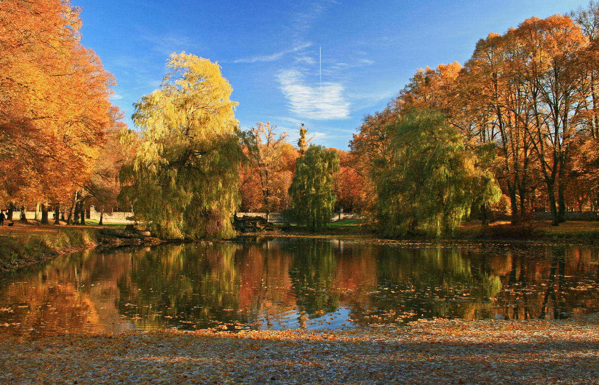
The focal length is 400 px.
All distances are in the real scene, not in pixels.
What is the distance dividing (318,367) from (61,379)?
2.75 m

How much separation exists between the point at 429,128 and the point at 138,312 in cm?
2374

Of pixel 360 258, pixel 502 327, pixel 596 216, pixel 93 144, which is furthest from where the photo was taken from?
pixel 596 216

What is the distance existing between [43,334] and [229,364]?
3.59m

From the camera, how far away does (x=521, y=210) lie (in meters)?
27.2

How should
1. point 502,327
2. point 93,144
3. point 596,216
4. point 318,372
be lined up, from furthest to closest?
point 596,216, point 93,144, point 502,327, point 318,372

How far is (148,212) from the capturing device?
887 inches

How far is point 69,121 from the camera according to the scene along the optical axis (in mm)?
20354

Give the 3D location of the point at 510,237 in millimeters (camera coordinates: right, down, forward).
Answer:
(13592, 2897, 26157)

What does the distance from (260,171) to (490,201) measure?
28.1 m

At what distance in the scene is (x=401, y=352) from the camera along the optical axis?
524 cm

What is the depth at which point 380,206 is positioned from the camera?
2950 cm

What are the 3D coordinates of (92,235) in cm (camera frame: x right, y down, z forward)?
(-1245, 257, 2349)

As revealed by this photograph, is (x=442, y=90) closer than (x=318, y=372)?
No

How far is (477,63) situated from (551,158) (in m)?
11.5

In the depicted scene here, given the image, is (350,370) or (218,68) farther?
(218,68)

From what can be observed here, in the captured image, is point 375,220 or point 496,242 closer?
point 496,242

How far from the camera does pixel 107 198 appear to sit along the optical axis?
32219mm

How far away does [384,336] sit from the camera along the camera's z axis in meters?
6.22

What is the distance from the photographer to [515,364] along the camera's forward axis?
464cm

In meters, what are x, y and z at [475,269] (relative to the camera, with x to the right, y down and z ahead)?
(6.11, 2.69, 14.06)

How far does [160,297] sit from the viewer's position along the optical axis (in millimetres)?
9492

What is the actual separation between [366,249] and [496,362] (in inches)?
696
